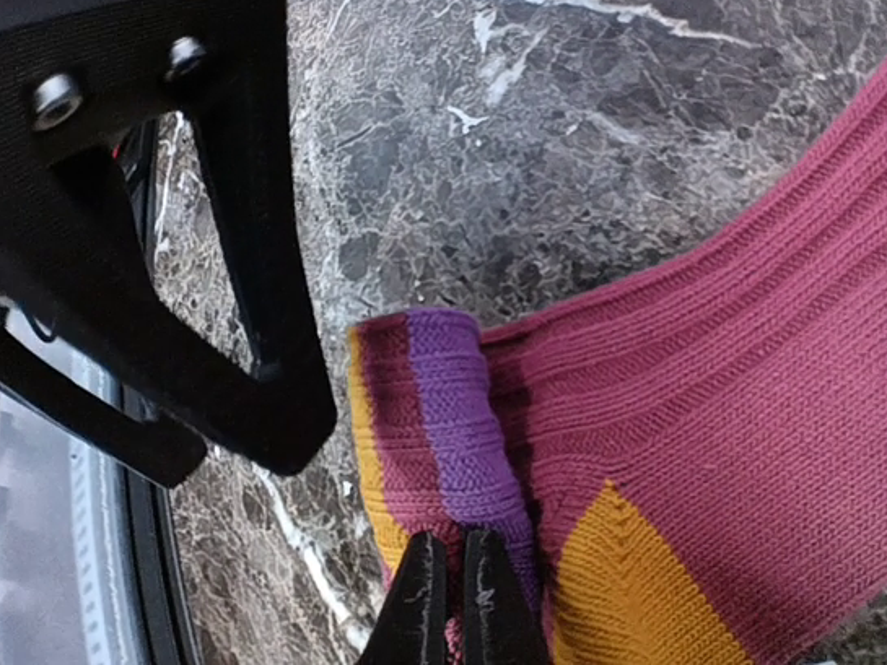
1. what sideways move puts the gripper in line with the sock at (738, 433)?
4 centimetres right to line up with the sock at (738, 433).
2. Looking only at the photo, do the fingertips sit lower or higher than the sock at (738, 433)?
The fingertips are lower in the photo.
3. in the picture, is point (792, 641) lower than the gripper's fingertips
Yes.
